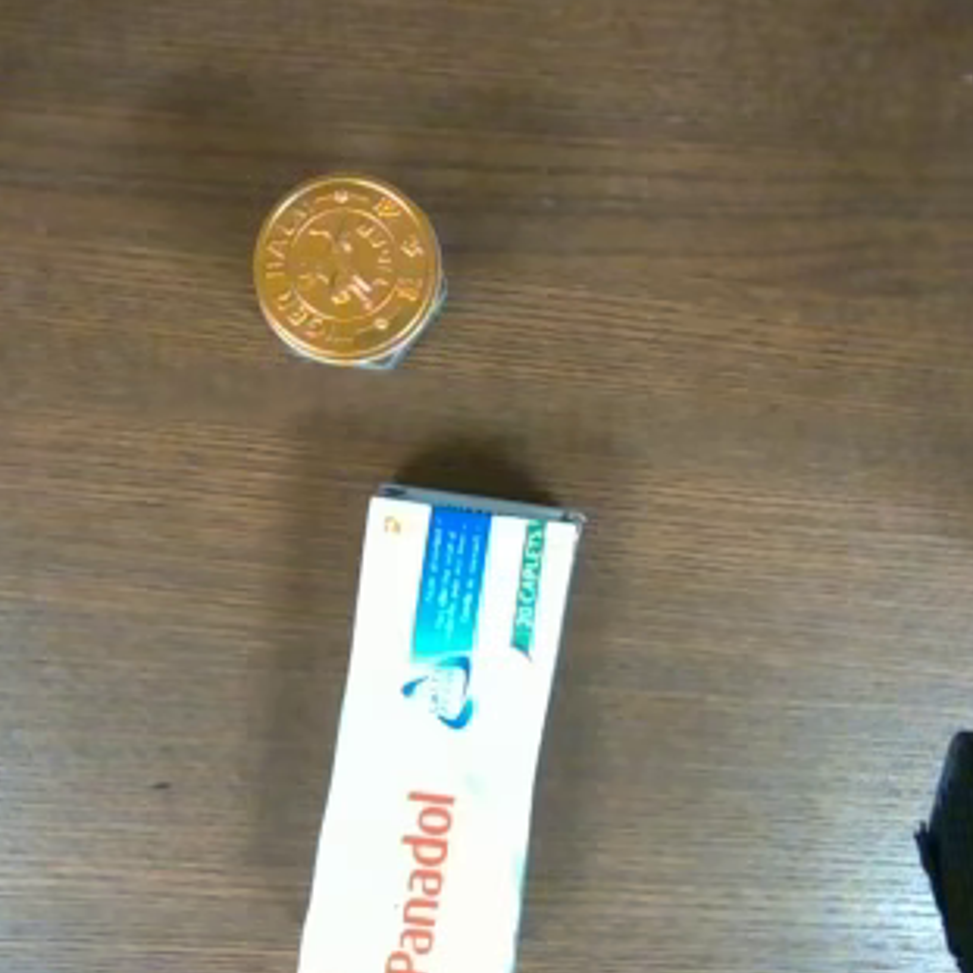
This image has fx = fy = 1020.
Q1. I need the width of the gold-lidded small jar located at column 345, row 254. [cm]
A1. 4.0 centimeters

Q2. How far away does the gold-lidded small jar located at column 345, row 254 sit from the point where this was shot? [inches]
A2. 8.4 inches

